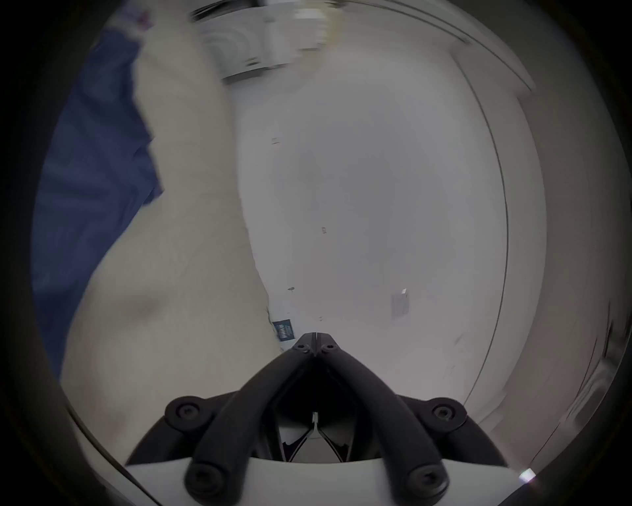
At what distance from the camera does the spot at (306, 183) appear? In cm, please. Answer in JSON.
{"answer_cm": 111.9}

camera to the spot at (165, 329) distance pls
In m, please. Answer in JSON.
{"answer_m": 0.259}

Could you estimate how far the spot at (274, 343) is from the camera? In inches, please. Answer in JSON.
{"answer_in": 49.9}

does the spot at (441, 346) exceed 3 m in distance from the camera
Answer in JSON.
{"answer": false}

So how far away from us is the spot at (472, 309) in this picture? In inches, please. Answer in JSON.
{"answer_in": 59.2}

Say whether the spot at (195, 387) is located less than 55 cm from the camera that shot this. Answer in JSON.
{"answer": true}

